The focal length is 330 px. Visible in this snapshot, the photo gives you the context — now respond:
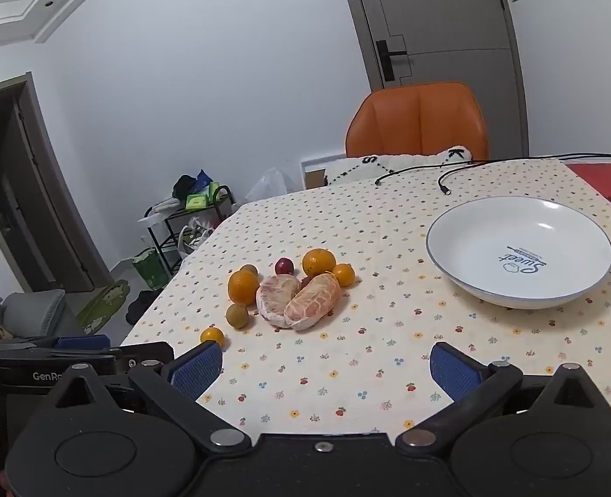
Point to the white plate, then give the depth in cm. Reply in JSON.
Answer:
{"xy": [521, 250], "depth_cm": 31.5}

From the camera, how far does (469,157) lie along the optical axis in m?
0.82

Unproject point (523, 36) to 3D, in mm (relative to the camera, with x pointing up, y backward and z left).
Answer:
(1146, -1165, -1115)

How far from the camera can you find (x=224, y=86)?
1778 millimetres

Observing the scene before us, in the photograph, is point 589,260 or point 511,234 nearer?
point 589,260

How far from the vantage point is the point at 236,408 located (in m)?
0.25

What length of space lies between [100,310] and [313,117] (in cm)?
212.3

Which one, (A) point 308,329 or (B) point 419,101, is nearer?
(A) point 308,329

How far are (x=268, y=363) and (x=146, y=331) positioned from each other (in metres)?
0.21

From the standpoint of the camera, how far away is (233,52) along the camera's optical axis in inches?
65.54

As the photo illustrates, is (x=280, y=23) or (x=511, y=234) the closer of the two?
(x=511, y=234)

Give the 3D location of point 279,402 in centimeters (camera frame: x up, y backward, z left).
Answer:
(-12.6, -24.8, 2.3)

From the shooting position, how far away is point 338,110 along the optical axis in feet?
5.71

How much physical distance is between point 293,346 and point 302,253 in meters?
0.18

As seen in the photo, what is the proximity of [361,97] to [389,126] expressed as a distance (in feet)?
2.59

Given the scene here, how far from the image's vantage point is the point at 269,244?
20.50 inches

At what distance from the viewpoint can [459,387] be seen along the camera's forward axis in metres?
0.10

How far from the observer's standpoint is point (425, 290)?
319 millimetres

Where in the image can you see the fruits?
(291, 291)
